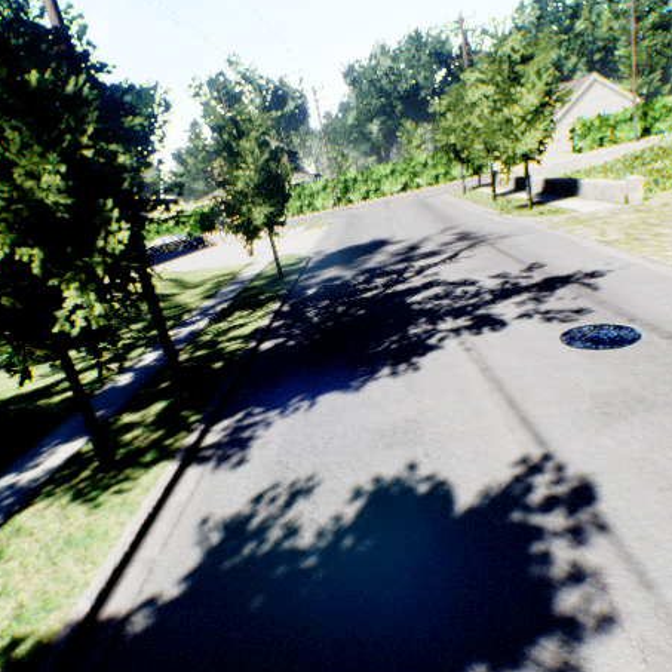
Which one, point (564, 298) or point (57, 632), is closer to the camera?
point (57, 632)

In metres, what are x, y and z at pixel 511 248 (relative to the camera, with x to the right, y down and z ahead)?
(5.46, -2.77, 15.01)

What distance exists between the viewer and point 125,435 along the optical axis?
25.4 ft

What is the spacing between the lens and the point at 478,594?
3.82 m

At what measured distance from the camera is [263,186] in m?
16.3

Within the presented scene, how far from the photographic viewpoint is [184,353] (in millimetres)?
11461

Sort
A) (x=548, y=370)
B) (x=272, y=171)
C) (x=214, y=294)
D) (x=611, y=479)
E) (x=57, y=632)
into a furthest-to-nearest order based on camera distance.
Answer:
(x=214, y=294)
(x=272, y=171)
(x=548, y=370)
(x=611, y=479)
(x=57, y=632)

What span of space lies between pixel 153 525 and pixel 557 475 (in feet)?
14.8

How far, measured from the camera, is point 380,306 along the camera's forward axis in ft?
39.6

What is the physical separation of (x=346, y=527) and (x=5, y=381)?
11381 mm

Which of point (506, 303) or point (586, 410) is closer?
point (586, 410)

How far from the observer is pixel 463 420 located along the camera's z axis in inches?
246

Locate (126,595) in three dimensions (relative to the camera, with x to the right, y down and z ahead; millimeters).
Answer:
(-2034, 2510, 4580)

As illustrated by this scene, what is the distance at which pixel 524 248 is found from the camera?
576 inches

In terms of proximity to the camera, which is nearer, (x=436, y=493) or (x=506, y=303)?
(x=436, y=493)

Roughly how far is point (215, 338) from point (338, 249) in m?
11.8

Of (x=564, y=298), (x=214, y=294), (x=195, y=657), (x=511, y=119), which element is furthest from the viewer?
(x=511, y=119)

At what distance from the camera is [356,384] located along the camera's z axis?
26.2 ft

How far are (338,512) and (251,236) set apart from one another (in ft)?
44.7

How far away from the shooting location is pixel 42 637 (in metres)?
4.15

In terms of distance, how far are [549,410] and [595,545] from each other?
2242 millimetres

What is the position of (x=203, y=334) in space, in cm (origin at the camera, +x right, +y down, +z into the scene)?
(-360, -6, 1279)

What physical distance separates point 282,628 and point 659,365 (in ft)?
19.0
